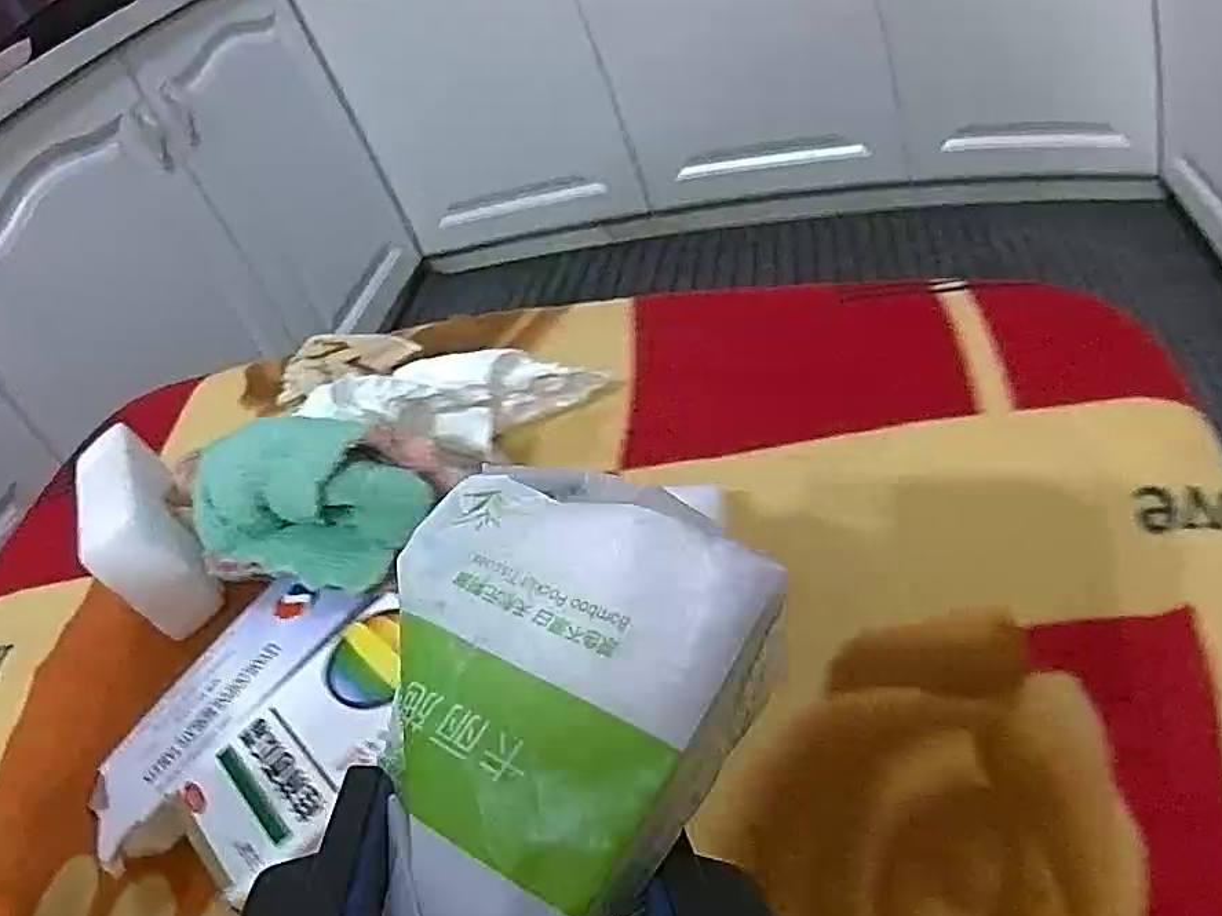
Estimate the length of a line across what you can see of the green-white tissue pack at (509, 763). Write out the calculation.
Real span ~ 3.6 cm
Edge pixels: (399, 695), (661, 857)
Apparent span = sqrt((661 - 399)**2 + (857 - 695)**2) = 308 px
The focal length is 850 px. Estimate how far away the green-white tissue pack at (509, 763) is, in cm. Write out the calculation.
Distance = focal length * real span / apparent span = 850 * 3.6 / 308 = 9.9 cm
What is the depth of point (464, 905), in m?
0.089
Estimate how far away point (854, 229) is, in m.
1.226
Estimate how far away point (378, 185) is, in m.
1.432
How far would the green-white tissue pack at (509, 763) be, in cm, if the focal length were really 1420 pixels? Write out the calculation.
Distance = focal length * real span / apparent span = 1420 * 3.6 / 308 = 16.6 cm
